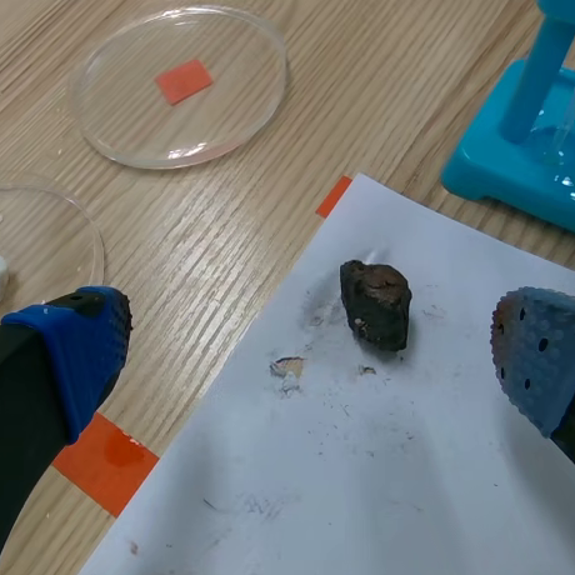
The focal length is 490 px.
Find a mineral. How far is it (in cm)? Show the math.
Position in the image: (376, 303)
Edges: (369, 343), (377, 264)
Span in pixels = √((377 - 369)² + (343 - 264)²) = 79 px
True span ≈ 2.3 cm
Distance from the camera = focal length × true span / span in pixels = 490 × 2.3 / 79 = 14.3 cm
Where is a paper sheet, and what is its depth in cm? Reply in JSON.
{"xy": [401, 500], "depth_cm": 13.0}
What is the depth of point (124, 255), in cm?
17.5
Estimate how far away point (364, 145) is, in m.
0.18
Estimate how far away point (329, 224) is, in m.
0.17
